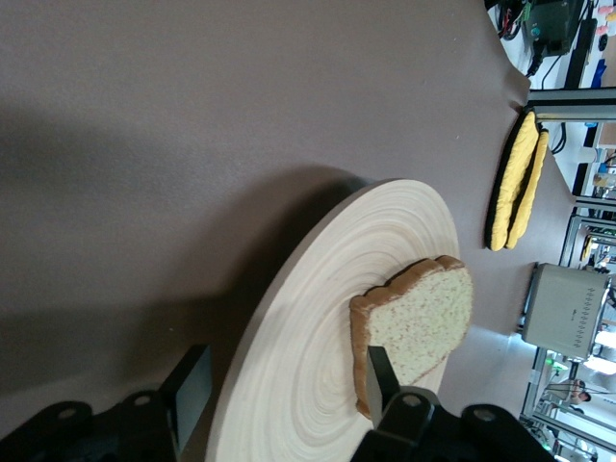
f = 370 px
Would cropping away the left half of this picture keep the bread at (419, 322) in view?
yes

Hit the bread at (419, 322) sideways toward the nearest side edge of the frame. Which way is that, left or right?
right

